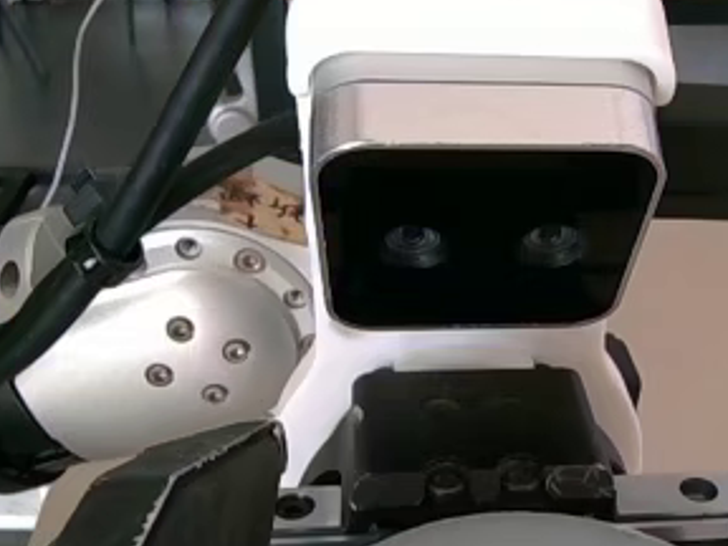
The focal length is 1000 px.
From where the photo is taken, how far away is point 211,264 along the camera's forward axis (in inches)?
8.60

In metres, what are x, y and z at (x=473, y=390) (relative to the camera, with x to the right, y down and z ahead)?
(0.016, 0.017, 0.147)

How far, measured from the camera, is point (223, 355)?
0.225m

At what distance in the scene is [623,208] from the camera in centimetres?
12.0

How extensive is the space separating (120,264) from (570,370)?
68mm

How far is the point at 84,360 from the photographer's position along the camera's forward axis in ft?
0.746

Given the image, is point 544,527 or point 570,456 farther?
point 570,456

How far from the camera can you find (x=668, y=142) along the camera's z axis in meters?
0.131

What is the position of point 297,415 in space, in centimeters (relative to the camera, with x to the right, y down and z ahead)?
(-1.0, 2.3, 16.4)

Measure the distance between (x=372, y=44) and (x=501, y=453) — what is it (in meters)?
0.056

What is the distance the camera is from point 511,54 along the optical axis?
11.6cm

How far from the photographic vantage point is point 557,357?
0.493ft

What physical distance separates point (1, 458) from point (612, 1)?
0.184 meters

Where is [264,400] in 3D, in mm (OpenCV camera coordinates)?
(-22, 29, 232)

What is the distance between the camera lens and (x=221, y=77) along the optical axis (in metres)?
0.130

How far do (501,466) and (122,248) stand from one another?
0.203ft

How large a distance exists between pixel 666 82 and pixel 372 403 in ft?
0.199

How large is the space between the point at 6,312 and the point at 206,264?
0.153 ft

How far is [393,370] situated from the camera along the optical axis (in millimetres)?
153
